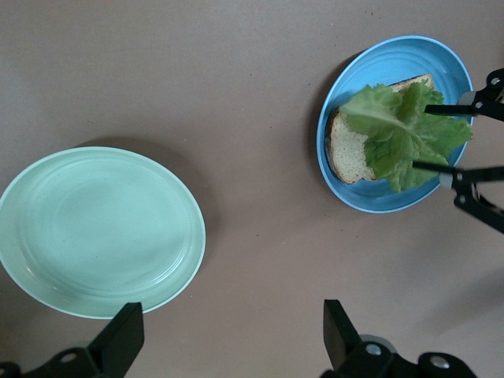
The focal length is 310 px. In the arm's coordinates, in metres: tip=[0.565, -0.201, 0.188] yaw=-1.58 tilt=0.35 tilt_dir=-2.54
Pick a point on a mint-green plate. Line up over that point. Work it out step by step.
Mint-green plate: at (102, 228)
Spot straight below the gripper: (209, 186)
Error right in the image: about -0.118 m
Error up in the image: about -0.035 m
Image right, in the arm's axes = (cos(yaw), sin(yaw)) = (cos(-1.58), sin(-1.58)) = (-0.009, -1.000)
Image up, in the arm's axes = (-sin(yaw), cos(yaw)) = (1.000, -0.009)
Move = error right * image right + error up * image up = -0.118 * (-0.009, -1.000) + (-0.035) * (1.000, -0.009) = (-0.034, 0.118) m
Goal = tip + move = (0.565, -0.201) + (-0.034, 0.118) = (0.531, -0.083) m
Distance to move = sqrt((-0.034)^2 + 0.118^2) = 0.123 m
Lined up before moving (within 0.02 m)? 0.123 >= 0.02, so no
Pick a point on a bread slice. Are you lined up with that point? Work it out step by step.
Bread slice: at (343, 143)
Spot straight below the gripper: (209, 186)
Error right in the image: about 0.152 m
Error up in the image: about 0.042 m
Image right, in the arm's axes = (cos(yaw), sin(yaw)) = (cos(-1.58), sin(-1.58)) = (-0.009, -1.000)
Image up, in the arm's axes = (-sin(yaw), cos(yaw)) = (1.000, -0.009)
Move = error right * image right + error up * image up = 0.152 * (-0.009, -1.000) + 0.042 * (1.000, -0.009) = (0.041, -0.152) m
Goal = tip + move = (0.565, -0.201) + (0.041, -0.152) = (0.606, -0.353) m
Distance to move = sqrt(0.041^2 + (-0.152)^2) = 0.157 m
Lined up (within 0.02 m)? 0.157 >= 0.02, so no
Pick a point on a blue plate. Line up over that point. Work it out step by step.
Blue plate: at (402, 58)
Spot straight below the gripper: (209, 186)
Error right in the image: about 0.218 m
Error up in the image: about 0.131 m
Image right, in the arm's axes = (cos(yaw), sin(yaw)) = (cos(-1.58), sin(-1.58)) = (-0.009, -1.000)
Image up, in the arm's axes = (-sin(yaw), cos(yaw)) = (1.000, -0.009)
Move = error right * image right + error up * image up = 0.218 * (-0.009, -1.000) + 0.131 * (1.000, -0.009) = (0.129, -0.219) m
Goal = tip + move = (0.565, -0.201) + (0.129, -0.219) = (0.694, -0.420) m
Distance to move = sqrt(0.129^2 + (-0.219)^2) = 0.254 m
Lined up before moving (within 0.02 m)? 0.254 >= 0.02, so no
